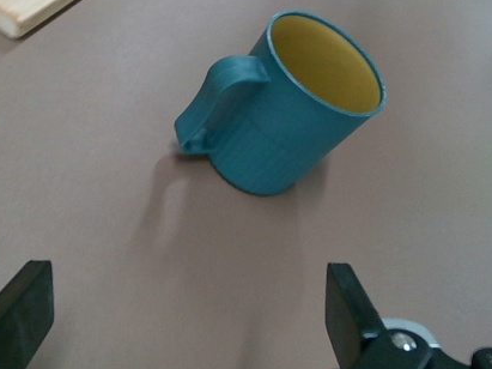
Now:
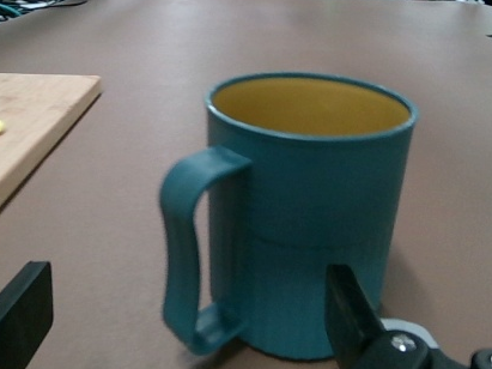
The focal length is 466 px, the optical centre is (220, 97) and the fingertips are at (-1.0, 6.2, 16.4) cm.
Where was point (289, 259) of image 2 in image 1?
[258, 137]
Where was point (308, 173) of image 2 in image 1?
[294, 105]
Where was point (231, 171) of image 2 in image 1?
[256, 81]
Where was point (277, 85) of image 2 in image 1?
[322, 31]
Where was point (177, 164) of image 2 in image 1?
[228, 57]
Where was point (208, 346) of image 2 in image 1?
[190, 150]
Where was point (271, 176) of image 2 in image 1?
[274, 94]
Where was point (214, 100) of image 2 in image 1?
[276, 23]
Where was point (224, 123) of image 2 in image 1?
[270, 50]
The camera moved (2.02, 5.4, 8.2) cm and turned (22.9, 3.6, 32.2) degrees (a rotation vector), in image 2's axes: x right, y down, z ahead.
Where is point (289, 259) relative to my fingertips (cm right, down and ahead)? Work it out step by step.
In image 1: (258, 137)
Lens distortion: small
With the camera's turn undone = (258, 137) rotated by (-22.9, -3.6, -32.2) degrees = (305, 308)
Shift in y = 308 - 259 = 49 px
Pixels from centre = 308 - 97 = 211 px
Depth = (focal length * move down - pixels from centre * move ahead) / shift = (466 * 5.4 - 211 * 8.2) / 49 = (2516.4 - 1730.2) / 49 = 786.2 / 49 = 16.0 cm
Right of the camera = (x - centre x) * depth / focal length = (289 - 220) * 16.0 / 466 = 2.4 cm
Down from the camera = (y - centre y) * depth / focal length = (259 - 97) * 16.0 / 466 = 5.6 cm
From the fingertips = (right, down, depth) - fingertips = (2.4, 5.6, 16.0) - (-1.0, 6.2, 16.4) = (3.4, -0.6, -0.4) cm
If I closed now, would that point be between the fingertips? maybe
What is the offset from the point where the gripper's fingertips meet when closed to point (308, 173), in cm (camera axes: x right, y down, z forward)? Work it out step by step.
In image 1: (294, 105)
Lens distortion: small
With the camera's turn undone = (294, 105) rotated by (-22.9, -3.6, -32.2) degrees = (316, 255)
Shift in y = 255 - 173 = 82 px
Pixels from centre = 255 - 97 = 158 px
Depth = (focal length * move down - pixels from centre * move ahead) / shift = (466 * 5.4 - 158 * 8.2) / 82 = (2516.4 - 1295.6) / 82 = 1220.8 / 82 = 14.9 cm
Right of the camera = (x - centre x) * depth / focal length = (308 - 220) * 14.9 / 466 = 2.8 cm
Down from the camera = (y - centre y) * depth / focal length = (173 - 97) * 14.9 / 466 = 2.4 cm
From the fingertips = (right, down, depth) - fingertips = (2.8, 2.4, 14.9) - (-1.0, 6.2, 16.4) = (3.8, -3.8, -1.5) cm
If I closed now, would that point be between the fingertips? no
